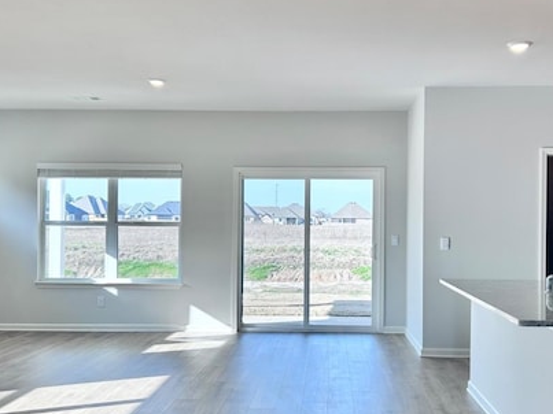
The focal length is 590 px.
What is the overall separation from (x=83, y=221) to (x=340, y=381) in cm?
398

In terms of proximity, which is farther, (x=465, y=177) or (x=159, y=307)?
(x=159, y=307)

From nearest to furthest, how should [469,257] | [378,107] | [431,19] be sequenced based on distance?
1. [431,19]
2. [469,257]
3. [378,107]

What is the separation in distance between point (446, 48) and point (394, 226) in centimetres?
284

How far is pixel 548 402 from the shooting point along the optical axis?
2.86 meters

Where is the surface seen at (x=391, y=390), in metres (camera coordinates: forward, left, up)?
(4.50, -0.89, -1.42)

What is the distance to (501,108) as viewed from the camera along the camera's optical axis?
5.57 m

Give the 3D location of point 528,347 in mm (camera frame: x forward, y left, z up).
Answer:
(3166, -1388, -773)

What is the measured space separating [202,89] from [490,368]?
374 cm

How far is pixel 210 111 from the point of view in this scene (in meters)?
7.05

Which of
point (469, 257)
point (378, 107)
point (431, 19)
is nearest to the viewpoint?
point (431, 19)

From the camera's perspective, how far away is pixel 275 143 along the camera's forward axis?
275 inches

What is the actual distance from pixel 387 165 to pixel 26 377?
431cm

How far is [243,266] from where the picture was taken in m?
7.03

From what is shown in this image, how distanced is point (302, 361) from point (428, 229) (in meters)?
1.73

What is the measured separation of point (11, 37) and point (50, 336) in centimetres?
366

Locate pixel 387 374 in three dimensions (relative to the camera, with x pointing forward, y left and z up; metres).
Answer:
(4.95, -0.95, -1.43)

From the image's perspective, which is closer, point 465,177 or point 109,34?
point 109,34

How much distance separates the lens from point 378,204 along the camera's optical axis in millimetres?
6887

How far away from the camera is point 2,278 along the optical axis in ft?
23.6

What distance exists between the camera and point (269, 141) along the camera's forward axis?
700cm

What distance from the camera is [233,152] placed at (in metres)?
7.03
